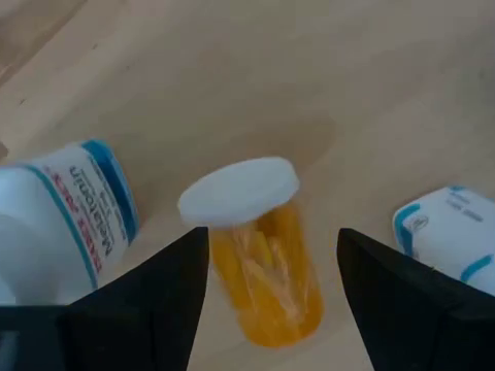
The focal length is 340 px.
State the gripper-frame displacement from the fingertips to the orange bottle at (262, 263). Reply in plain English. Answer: In the tool frame, the orange bottle at (262, 263) is offset from the fingertips by 0.2 inches left, 0.4 inches down and 0.2 inches forward.
